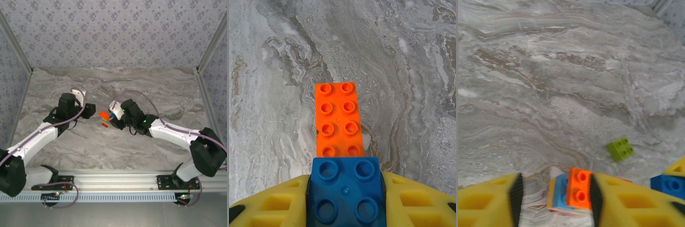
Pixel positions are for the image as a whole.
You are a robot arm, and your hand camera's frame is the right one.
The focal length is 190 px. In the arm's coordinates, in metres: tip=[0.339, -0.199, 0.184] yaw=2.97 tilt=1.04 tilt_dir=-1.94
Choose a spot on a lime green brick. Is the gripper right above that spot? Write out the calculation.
Lime green brick: at (620, 149)
Spot straight below the gripper: (513, 210)
Offset right in the picture ≈ 0.158 m
Offset up in the picture ≈ 0.091 m
Picture right, in the arm's axes = (cos(yaw), sin(yaw)) = (cos(2.97), sin(2.97)) = (-0.985, 0.171)
Picture up, in the arm's axes = (-sin(yaw), cos(yaw)) = (-0.171, -0.985)
Move = offset right · picture right + offset up · picture up = 0.158 · (-0.985, 0.171) + 0.091 · (-0.171, -0.985) = (-0.171, -0.063) m
Target = tip + move = (0.339, -0.199) + (-0.171, -0.063) = (0.168, -0.262) m
Distance to move = √((-0.171)² + (-0.063)²) = 0.182 m
Lined up (within 0.02 m)? 0.182 ≥ 0.02, so no
